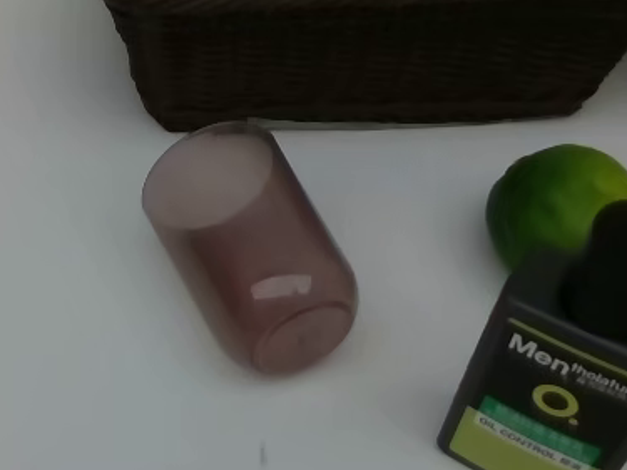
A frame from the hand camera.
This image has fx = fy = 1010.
The cup, length end to end?
About 11 cm.

How wide is the cup from the gripper's point of view?
About 6 cm.

how far away is the green fruit at pixel [555, 193] from the cup at pixel [253, 271]
About 14 cm.

For this image, determine the depth of the cup.
About 40 cm.

Which has the larger distance to the camera, the dark bottle or the green fruit?
The green fruit.

